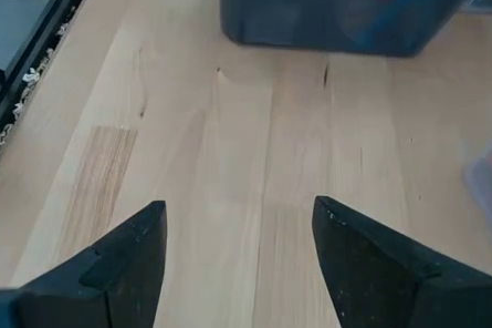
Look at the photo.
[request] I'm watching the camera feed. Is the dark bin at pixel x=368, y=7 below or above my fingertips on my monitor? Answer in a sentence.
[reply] The dark bin at pixel x=368, y=7 appears above the fingertips in the camera image.
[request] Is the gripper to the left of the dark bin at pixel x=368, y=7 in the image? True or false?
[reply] True.
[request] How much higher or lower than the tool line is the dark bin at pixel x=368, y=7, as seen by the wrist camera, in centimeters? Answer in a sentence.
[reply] In the tool frame, the up-or-down offset from the tool line to the dark bin at pixel x=368, y=7 is 6.8 cm up.
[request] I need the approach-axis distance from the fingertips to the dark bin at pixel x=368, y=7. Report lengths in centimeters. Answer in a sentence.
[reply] The gripper's remaining advance to be level with the dark bin at pixel x=368, y=7 is 19.0 cm.
